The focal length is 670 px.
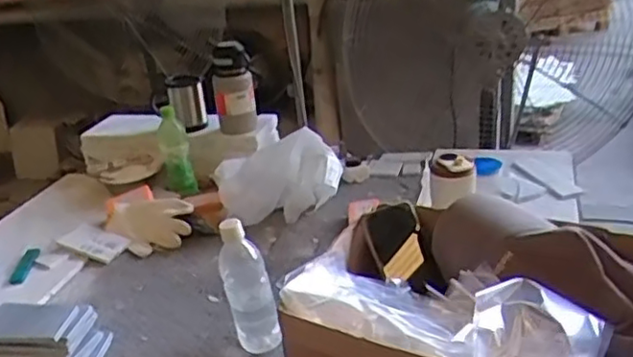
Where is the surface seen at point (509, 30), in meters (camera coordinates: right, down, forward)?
(0.396, -0.303, 1.374)

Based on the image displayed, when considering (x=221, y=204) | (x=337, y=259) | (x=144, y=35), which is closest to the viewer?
(x=337, y=259)

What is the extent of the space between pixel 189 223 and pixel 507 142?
1.193m

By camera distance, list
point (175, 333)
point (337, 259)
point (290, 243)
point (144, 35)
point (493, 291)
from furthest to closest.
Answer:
point (144, 35)
point (290, 243)
point (175, 333)
point (337, 259)
point (493, 291)

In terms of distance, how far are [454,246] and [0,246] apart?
3.030 feet

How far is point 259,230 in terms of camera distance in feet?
4.301

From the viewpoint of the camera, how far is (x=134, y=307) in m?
1.119

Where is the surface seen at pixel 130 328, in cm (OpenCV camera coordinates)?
(-29.4, 23.8, 106.3)

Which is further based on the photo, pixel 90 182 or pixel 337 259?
pixel 90 182

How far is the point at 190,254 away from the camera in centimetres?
127.5

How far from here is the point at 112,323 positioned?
106.7 cm

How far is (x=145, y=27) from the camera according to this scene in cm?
278.2

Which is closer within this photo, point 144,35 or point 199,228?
point 199,228

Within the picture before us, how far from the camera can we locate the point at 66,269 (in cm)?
124.7

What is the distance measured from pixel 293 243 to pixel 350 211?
0.423ft

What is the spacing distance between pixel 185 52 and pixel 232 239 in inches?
81.47

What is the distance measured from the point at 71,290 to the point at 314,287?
0.628 metres

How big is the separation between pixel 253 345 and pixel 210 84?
0.795 metres

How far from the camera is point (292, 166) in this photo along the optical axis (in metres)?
1.369

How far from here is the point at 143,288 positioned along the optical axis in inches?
45.87

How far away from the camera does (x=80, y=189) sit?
5.177 ft

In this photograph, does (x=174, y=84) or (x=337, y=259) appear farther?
(x=174, y=84)

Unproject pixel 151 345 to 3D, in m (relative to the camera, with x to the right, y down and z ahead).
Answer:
(-0.252, 0.254, 1.023)
